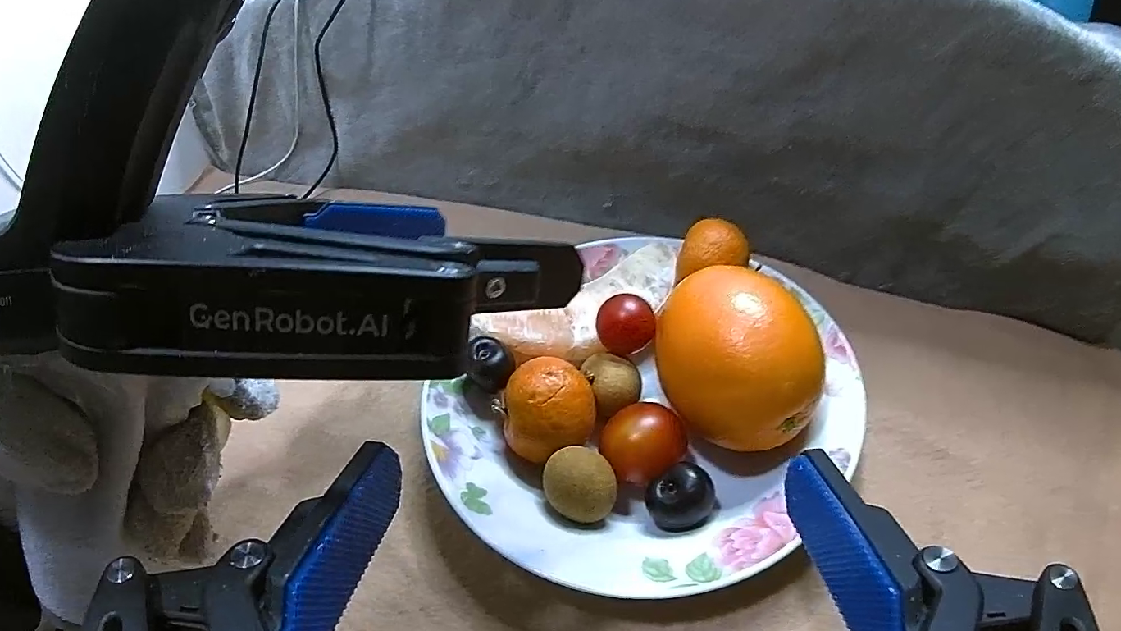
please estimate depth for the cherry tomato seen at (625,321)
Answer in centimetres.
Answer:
20.1 centimetres
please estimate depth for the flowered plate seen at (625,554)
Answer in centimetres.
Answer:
15.0 centimetres
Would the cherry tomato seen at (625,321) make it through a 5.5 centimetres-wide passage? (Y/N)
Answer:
Y
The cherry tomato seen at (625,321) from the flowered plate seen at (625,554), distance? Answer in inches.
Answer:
3.6 inches
